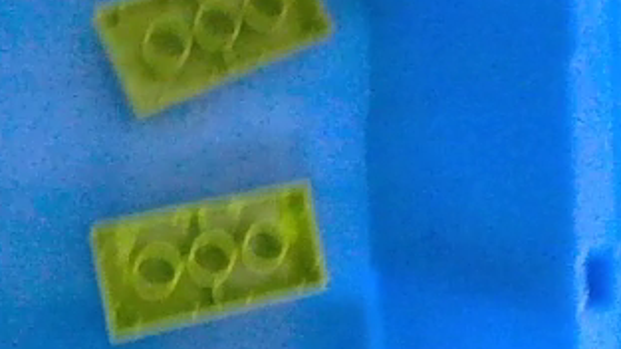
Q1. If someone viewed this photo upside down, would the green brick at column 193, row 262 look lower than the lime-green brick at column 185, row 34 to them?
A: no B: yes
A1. A

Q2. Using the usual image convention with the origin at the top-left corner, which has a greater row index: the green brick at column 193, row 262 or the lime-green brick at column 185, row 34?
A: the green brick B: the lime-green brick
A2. A

